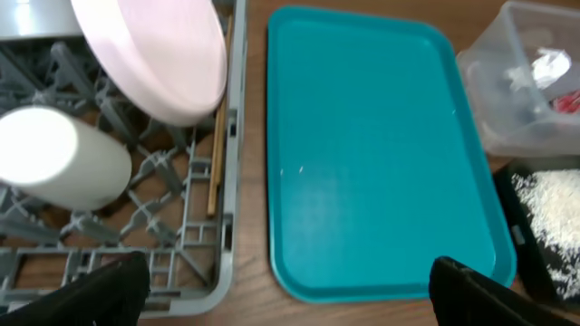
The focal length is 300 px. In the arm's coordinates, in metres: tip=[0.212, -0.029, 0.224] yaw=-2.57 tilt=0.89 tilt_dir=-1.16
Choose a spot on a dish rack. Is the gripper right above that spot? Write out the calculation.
Dish rack: pixel (59, 243)
Going straight down, the gripper lands at: (244, 285)
Gap right in the picture ≈ -0.176 m
Gap up in the picture ≈ 0.033 m
Picture right, in the arm's axes = (cos(yaw), sin(yaw)) = (cos(-2.57), sin(-2.57)) = (-0.841, -0.541)
Picture up, in the arm's axes = (-sin(yaw), cos(yaw)) = (0.541, -0.841)
Move = gap right × picture right + gap up × picture up = -0.176 × (-0.841, -0.541) + 0.033 × (0.541, -0.841) = (0.166, 0.067) m
New position = tip + move = (0.212, -0.029) + (0.166, 0.067) = (0.378, 0.038) m
Length of the move = √(0.166² + 0.067²) = 0.179 m
Lined up (within 0.02 m)? 0.179 ≥ 0.02, so no
